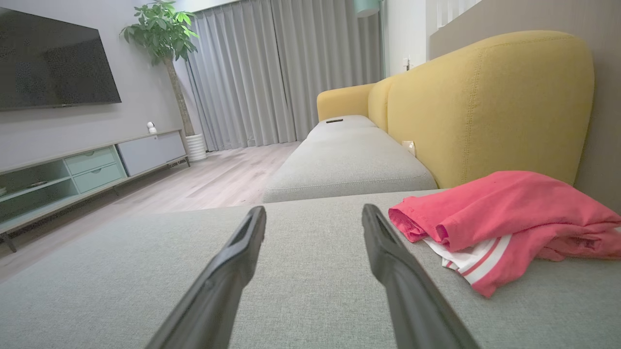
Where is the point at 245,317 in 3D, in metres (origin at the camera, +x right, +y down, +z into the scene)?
(-0.068, 0.130, 0.248)

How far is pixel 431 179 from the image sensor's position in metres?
0.715

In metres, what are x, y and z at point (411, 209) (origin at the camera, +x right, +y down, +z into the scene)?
(0.143, 0.023, 0.339)

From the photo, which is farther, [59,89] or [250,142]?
[250,142]

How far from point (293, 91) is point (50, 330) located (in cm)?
392.8

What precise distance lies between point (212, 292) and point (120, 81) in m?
3.526

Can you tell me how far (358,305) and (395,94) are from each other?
4.520 feet

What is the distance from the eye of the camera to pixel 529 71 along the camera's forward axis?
0.503 m

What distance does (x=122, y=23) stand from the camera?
2.625 meters

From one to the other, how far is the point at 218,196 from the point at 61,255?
1.412m

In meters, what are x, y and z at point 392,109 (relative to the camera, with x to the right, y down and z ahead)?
(0.503, -0.517, 1.462)

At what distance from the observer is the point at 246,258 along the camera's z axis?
78mm

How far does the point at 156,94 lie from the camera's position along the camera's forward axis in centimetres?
313.1

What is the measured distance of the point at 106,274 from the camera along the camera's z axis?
1.175ft

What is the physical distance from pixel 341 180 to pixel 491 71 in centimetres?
44.6

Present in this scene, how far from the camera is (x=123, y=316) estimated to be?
273 millimetres

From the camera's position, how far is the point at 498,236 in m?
0.253

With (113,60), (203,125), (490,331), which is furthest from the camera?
(203,125)

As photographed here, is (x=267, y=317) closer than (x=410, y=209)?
Yes

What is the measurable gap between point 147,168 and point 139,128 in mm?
712

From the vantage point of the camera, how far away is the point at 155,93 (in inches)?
122.63

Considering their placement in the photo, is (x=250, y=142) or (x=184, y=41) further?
(x=250, y=142)

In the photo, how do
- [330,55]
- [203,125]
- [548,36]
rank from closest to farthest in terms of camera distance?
[548,36], [330,55], [203,125]
